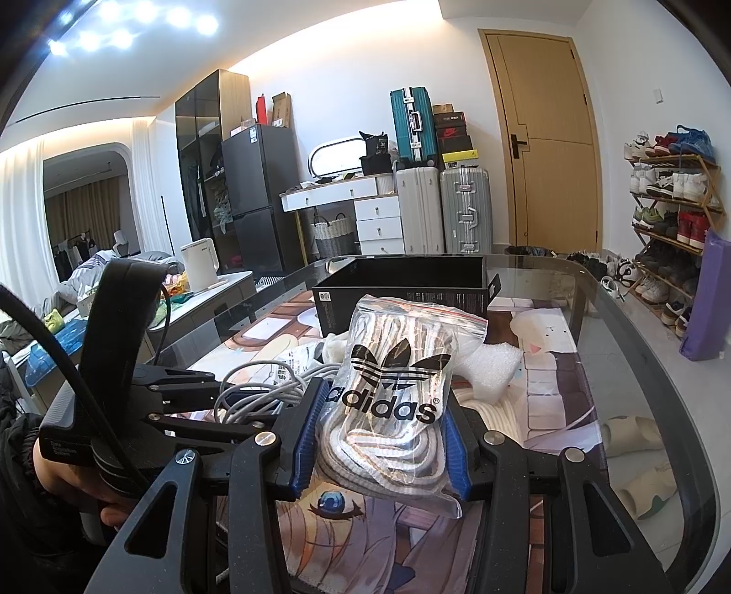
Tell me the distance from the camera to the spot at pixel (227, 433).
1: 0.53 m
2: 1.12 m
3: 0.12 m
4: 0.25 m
3
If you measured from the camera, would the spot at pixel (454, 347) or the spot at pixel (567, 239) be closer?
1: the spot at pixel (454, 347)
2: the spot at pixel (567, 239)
1
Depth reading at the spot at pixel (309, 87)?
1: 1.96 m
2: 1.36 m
1
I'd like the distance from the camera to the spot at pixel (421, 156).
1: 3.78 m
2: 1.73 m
2
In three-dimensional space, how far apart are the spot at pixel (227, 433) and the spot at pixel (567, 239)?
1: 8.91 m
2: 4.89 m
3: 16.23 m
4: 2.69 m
4
